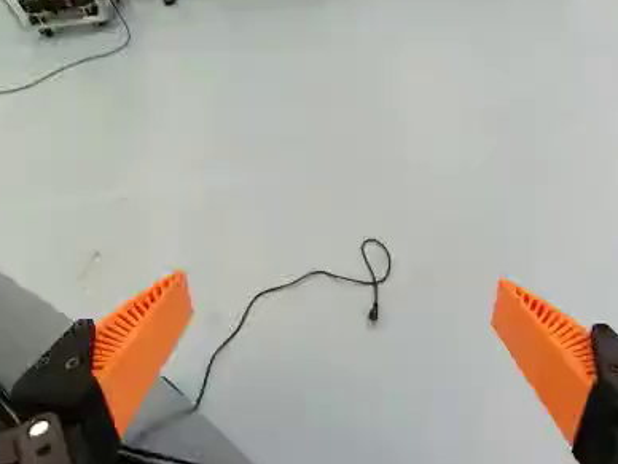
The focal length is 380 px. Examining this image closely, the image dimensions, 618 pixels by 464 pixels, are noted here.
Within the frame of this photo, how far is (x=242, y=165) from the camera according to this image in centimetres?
155.1

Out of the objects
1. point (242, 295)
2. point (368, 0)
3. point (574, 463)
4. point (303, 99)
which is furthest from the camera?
point (368, 0)

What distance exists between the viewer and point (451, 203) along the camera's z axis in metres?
1.317

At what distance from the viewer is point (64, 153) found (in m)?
1.710

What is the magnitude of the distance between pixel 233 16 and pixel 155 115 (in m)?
0.990

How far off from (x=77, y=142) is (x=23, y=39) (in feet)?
4.090

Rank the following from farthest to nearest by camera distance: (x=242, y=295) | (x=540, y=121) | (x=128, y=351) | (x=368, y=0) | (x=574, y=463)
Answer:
1. (x=368, y=0)
2. (x=540, y=121)
3. (x=242, y=295)
4. (x=574, y=463)
5. (x=128, y=351)

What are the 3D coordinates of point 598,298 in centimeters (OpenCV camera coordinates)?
(85.7, 20.1, 106.5)

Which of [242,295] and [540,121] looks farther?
[540,121]

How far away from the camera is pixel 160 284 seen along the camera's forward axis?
6.87 inches

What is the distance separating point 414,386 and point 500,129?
3.543 feet

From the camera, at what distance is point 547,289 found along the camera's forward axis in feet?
3.620

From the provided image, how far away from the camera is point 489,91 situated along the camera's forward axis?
1623mm

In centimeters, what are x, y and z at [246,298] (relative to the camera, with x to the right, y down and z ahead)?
(-18.8, 20.3, 121.3)

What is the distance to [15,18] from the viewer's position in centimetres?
244.3

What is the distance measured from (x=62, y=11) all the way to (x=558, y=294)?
2.951 meters

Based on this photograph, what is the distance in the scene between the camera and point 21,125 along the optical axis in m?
1.863

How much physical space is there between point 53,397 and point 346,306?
3.513 ft

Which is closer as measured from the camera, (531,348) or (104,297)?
(531,348)

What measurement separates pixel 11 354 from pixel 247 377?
0.755m

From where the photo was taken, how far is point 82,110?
1887 mm

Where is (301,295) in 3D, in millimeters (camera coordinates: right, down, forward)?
(-18, 194, 1194)

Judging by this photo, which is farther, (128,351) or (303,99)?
(303,99)
